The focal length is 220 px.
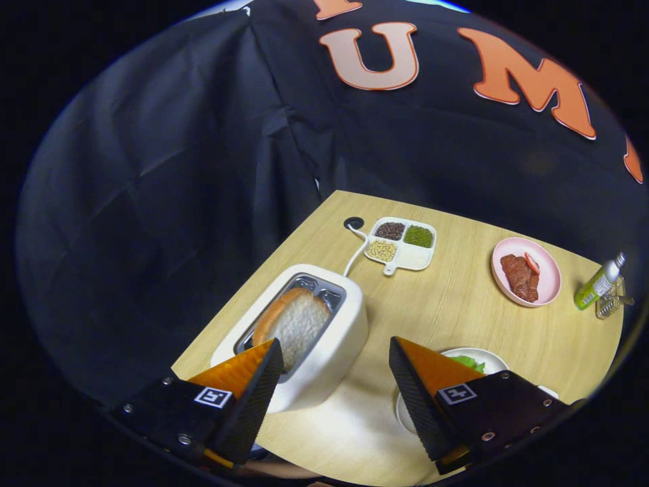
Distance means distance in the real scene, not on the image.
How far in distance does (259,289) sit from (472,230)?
572 mm

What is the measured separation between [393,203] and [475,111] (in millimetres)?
418

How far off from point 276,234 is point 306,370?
0.84 metres

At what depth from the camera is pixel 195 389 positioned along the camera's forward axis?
2.39 inches

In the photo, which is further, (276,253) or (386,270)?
(276,253)

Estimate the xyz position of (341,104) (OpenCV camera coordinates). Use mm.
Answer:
(50, -565, 637)

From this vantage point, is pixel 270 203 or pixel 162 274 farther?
pixel 270 203

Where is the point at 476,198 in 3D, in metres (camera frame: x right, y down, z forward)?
(0.468, -0.167, 0.558)

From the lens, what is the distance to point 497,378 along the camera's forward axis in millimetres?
54

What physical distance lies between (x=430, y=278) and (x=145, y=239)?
0.85 metres

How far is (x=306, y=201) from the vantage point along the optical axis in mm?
993

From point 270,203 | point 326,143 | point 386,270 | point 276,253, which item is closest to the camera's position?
point 386,270

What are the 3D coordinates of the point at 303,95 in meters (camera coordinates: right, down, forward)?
(-0.088, -0.649, 0.664)

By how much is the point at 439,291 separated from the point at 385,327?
0.469 ft

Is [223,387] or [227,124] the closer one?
[223,387]

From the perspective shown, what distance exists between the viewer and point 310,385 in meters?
0.18

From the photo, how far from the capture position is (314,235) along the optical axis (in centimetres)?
60.9

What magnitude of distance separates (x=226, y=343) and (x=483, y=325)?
1.413ft

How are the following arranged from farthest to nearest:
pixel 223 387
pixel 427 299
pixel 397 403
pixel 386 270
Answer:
pixel 386 270 → pixel 427 299 → pixel 397 403 → pixel 223 387

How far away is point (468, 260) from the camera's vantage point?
0.43m

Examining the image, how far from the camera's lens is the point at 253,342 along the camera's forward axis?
0.21 metres

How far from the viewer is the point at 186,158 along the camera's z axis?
0.59 metres

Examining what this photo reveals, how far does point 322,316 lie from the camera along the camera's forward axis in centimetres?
22.4
